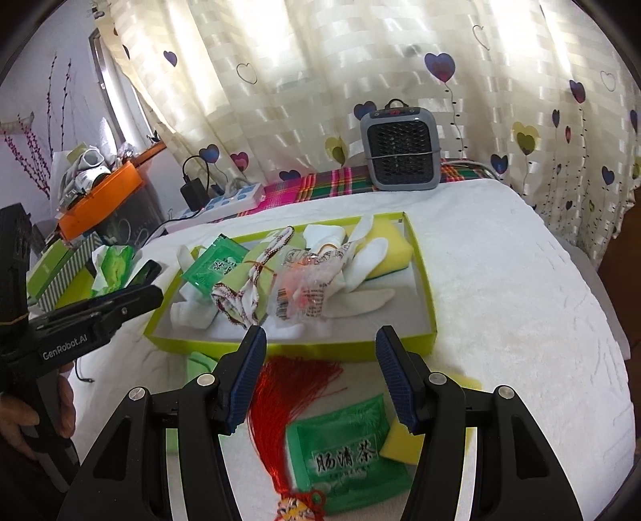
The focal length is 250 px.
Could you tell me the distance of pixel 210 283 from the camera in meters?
0.25

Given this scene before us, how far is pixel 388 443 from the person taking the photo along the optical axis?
11.1 centimetres

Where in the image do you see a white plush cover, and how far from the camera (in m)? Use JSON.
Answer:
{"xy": [521, 281], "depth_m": 0.183}

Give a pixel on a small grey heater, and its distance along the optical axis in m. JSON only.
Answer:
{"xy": [401, 152], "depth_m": 0.327}

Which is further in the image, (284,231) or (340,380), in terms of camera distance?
(284,231)

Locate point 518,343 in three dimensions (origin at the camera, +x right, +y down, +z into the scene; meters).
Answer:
(0.162, 0.061, 0.144)

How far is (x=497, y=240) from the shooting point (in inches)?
8.98

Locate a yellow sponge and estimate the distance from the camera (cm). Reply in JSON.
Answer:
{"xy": [395, 241], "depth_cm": 21.8}

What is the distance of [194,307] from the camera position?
0.787 ft

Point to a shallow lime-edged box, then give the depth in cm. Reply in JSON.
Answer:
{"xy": [418, 261], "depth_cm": 20.4}

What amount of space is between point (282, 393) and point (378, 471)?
0.09 m

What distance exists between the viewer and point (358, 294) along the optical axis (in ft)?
0.71

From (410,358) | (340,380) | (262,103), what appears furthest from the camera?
(262,103)

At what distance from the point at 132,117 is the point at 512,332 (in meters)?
0.99

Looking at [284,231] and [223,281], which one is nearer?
[223,281]

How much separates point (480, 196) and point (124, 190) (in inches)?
29.48

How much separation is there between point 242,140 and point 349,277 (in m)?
0.45

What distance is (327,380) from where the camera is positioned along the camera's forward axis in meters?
0.17

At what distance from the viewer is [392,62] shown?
12.57 inches

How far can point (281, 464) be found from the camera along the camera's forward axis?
0.13 meters

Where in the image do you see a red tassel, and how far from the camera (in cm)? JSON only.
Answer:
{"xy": [289, 401], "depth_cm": 16.7}

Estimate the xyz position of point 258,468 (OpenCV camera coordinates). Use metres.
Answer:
(-0.044, 0.145, 0.132)
